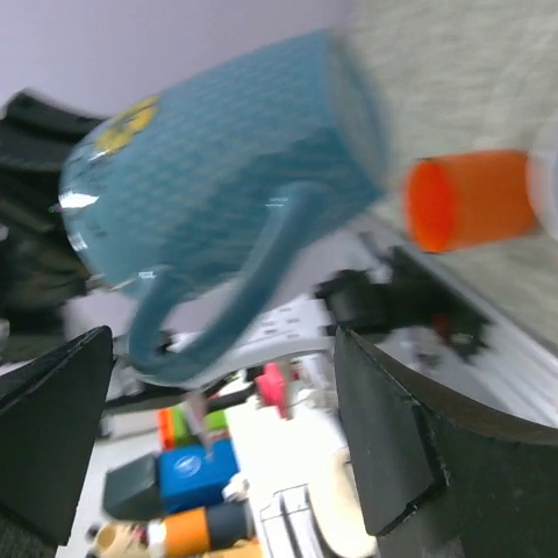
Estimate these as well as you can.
1. If you trim the photo inward from its left edge, which gets cut off first, the handle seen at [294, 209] or the orange cup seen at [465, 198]?
The handle
2. Using a camera frame where z increases straight out from the lens, is the z value of the orange cup smaller than that of the handle?
No
3. Would the handle lead if the orange cup and the handle got reeled in toward the camera together?
Yes
4. If I draw an arrow from the orange cup to the gripper, does it point left or right?
Left
